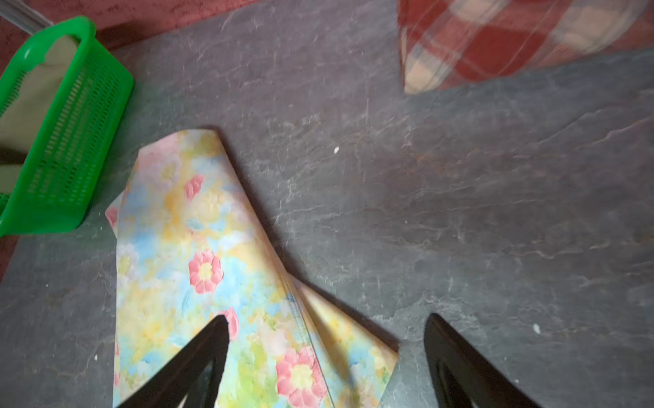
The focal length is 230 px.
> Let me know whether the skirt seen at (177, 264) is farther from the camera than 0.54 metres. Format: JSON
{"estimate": false}
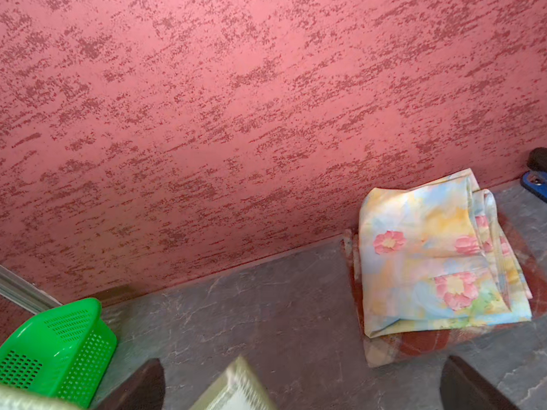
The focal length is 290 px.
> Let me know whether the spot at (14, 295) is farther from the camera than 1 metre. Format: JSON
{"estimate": false}
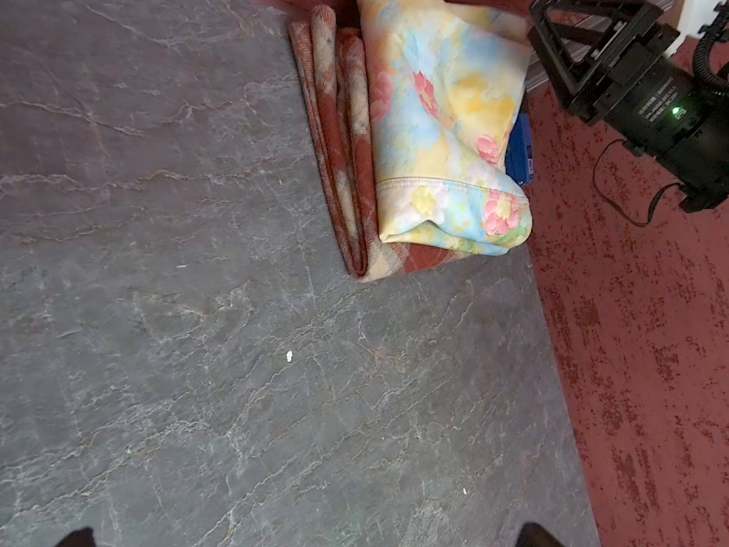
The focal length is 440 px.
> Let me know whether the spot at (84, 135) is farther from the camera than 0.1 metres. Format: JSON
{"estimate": true}
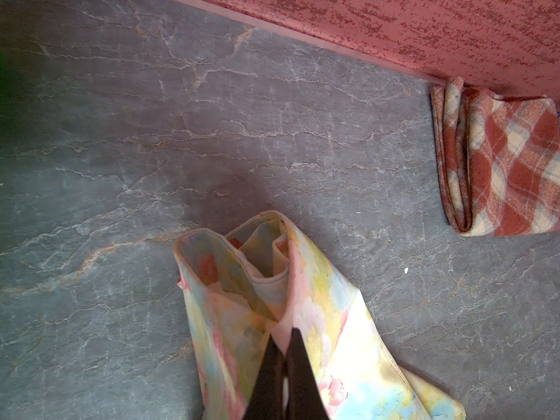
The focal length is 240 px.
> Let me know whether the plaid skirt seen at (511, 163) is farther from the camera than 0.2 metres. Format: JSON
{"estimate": true}
